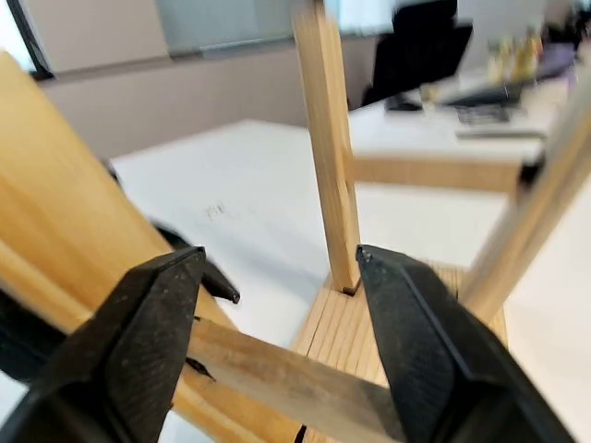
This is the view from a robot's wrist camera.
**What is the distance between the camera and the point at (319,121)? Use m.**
0.170 m.

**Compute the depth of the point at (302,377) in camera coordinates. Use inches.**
Looks like 3.6 in.

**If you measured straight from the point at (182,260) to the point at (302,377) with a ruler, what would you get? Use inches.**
My estimate is 2.1 in.

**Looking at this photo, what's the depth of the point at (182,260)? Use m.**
I'd estimate 0.084 m.

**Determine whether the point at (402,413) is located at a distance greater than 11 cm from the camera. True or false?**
False.

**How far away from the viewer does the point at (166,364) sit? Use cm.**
7.1 cm from the camera.

